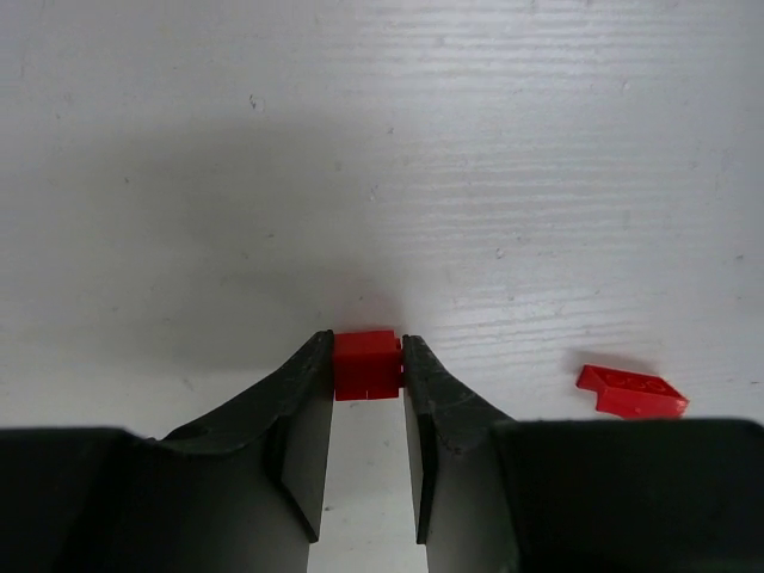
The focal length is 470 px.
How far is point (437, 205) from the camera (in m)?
0.144
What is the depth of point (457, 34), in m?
0.128
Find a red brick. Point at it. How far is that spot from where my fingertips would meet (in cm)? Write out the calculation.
Where the fingertips would meet: pixel (367, 344), depth ≈ 14.9 cm
Red brick: pixel (365, 370), depth ≈ 14.1 cm
Ahead = object depth - fingertip depth = 14.1 - 14.9 = -0.8 cm
Right of the fingertips ≈ 0.0 cm
Down from the fingertips ≈ 0.7 cm
Distance = sqrt(ahead^2 + right^2 + down^2) = sqrt((-0.8)^2 + 0.0^2 + 0.7^2) = 1.1 cm
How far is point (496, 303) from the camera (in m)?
0.156
